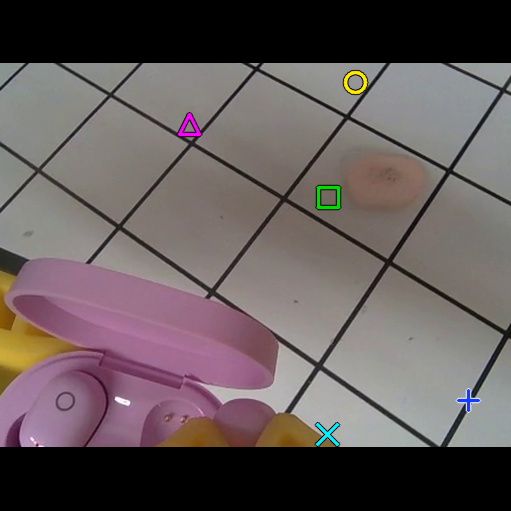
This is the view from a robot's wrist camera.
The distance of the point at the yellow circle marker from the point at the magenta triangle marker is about 15.8 cm.
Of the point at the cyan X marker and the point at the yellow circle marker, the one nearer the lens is the point at the cyan X marker.
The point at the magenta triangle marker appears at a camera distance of 42.6 cm.
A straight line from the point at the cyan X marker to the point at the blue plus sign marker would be 10.3 cm long.
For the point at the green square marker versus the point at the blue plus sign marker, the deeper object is the point at the green square marker.
